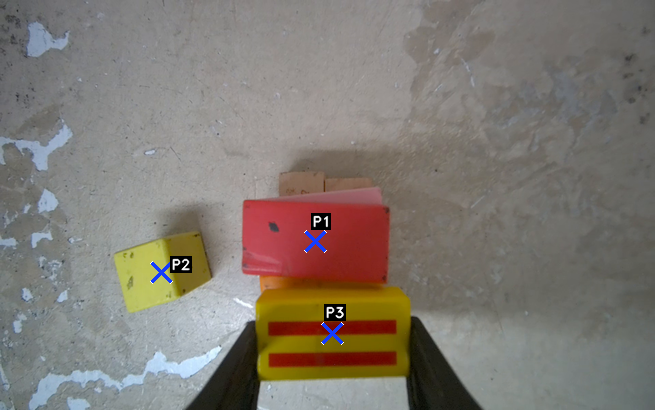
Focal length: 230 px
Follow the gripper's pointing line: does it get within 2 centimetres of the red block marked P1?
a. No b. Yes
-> a
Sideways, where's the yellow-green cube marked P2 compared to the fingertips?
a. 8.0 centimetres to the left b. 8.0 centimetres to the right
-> a
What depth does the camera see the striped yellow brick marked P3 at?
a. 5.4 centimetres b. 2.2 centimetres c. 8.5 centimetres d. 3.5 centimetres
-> c
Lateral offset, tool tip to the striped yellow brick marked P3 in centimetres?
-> 0.3 centimetres to the right
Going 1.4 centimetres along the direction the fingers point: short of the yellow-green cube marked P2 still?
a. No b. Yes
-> b
